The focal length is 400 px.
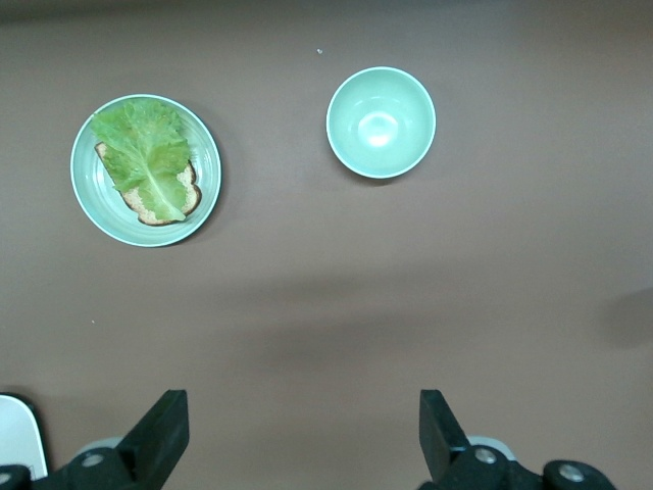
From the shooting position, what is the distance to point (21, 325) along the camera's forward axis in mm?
569

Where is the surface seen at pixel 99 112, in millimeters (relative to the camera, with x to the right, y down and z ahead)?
(-297, -176, 505)

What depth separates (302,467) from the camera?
59.2 cm

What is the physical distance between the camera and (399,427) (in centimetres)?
58.6

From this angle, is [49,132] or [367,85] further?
[49,132]

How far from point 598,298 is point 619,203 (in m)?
0.138

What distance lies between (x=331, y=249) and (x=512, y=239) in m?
0.258

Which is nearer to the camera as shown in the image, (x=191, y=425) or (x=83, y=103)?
(x=83, y=103)

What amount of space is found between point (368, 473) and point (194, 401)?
0.283 meters

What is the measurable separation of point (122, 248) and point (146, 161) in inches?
5.35

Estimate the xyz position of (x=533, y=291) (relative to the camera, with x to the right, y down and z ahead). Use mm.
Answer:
(293, 60, 566)

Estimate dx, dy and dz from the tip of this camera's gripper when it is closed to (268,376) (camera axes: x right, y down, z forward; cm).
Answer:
(-7.9, 12.3, 41.3)

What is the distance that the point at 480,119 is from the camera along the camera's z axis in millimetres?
542

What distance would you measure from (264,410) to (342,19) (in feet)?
1.842

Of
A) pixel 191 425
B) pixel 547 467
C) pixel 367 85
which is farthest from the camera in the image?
pixel 191 425

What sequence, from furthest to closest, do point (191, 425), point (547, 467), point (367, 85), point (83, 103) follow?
1. point (191, 425)
2. point (83, 103)
3. point (367, 85)
4. point (547, 467)

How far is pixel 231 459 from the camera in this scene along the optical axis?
591mm

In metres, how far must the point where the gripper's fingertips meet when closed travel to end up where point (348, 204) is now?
0.410

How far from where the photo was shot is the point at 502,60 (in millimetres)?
534

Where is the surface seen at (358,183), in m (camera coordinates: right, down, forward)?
(0.040, -0.092, 0.550)

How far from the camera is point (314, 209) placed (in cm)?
55.4

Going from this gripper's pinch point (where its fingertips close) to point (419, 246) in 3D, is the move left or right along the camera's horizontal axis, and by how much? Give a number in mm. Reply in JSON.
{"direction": "right", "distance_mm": 138}

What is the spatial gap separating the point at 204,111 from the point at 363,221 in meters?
0.265

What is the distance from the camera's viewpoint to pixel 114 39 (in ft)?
1.735

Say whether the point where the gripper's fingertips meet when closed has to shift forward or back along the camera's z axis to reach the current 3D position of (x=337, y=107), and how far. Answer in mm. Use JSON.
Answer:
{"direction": "forward", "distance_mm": 336}

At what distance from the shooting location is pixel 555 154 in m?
0.547
